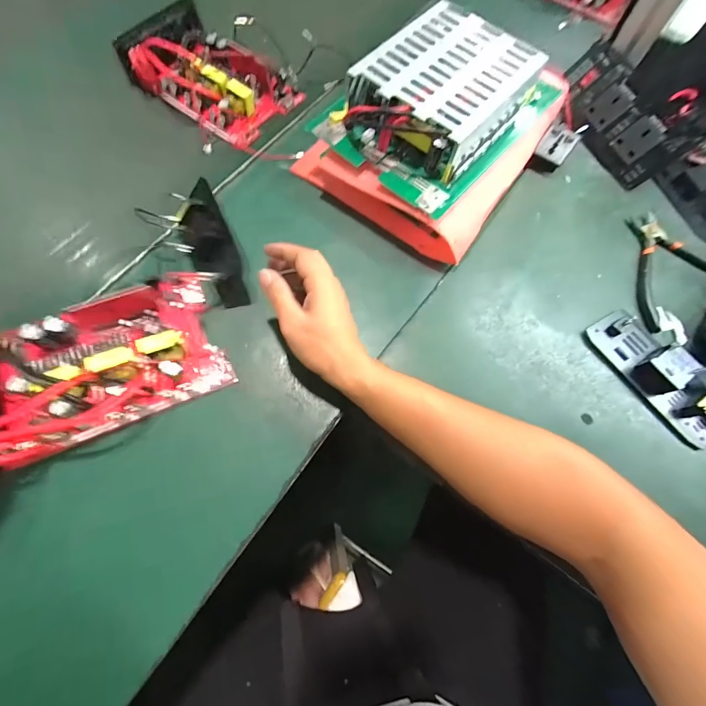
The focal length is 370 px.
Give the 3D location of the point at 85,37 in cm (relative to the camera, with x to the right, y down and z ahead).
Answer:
(-50.3, -59.3, 65.2)

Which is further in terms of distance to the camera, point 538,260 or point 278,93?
point 278,93

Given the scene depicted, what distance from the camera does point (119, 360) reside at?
1.078ft

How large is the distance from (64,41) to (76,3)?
74 millimetres

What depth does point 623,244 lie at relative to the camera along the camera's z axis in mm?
433

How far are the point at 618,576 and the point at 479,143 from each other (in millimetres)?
384

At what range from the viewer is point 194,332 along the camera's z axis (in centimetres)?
36.9

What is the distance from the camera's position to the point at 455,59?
0.369m

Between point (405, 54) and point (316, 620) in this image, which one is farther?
point (316, 620)

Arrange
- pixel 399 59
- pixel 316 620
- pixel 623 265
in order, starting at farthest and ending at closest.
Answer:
1. pixel 316 620
2. pixel 623 265
3. pixel 399 59

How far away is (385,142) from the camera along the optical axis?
0.380 m

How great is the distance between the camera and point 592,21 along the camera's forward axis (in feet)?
1.889

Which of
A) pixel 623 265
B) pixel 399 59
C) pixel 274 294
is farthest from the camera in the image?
pixel 623 265

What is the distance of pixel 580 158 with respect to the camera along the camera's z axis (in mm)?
462

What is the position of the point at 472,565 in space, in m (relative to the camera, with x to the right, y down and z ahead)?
(0.148, 0.265, 0.480)

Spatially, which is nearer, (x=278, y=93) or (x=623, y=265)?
(x=623, y=265)

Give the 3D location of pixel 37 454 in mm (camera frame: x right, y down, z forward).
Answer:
(-271, 86, 311)

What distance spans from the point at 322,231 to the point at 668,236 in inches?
15.32

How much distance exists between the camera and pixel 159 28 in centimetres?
47.7

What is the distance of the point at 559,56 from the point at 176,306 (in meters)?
0.610

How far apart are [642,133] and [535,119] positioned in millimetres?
131

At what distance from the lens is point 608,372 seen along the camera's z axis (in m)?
0.380

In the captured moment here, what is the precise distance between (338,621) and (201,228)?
499mm
